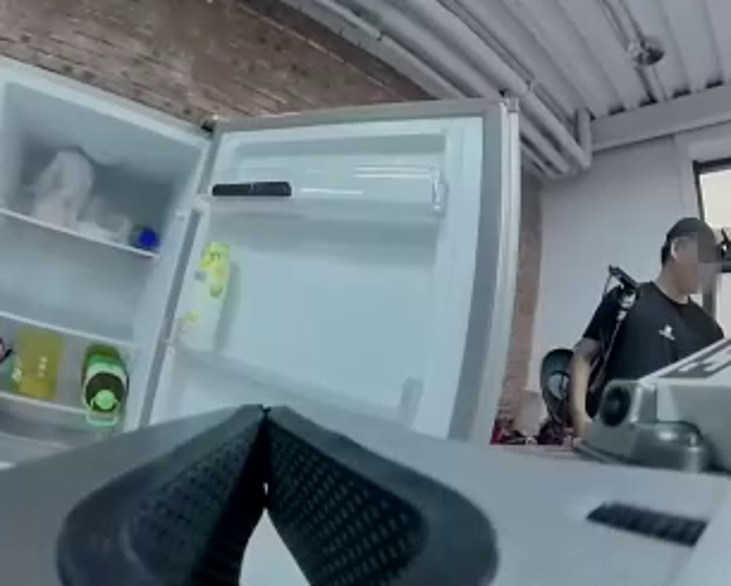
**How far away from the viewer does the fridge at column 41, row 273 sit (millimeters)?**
around 732 mm

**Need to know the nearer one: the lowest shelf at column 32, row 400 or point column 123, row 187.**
the lowest shelf at column 32, row 400

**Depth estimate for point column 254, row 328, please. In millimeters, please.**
around 494 mm

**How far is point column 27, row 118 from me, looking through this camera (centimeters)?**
around 48.7 cm

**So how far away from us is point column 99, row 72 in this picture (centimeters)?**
around 87.2 cm

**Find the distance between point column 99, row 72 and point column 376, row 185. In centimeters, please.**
around 117.3 cm

